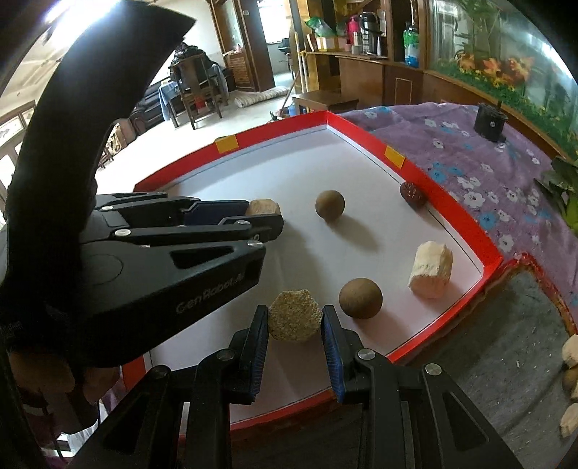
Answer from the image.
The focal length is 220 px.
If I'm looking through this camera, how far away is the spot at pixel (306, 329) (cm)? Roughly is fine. 11 centimetres
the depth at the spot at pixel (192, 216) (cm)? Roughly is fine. 13 centimetres
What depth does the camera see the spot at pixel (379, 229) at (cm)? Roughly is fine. 16 centimetres
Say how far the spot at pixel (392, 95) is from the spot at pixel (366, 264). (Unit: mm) 1436 millimetres
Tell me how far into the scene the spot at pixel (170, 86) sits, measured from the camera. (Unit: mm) 2059 millimetres
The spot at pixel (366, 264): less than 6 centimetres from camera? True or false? false
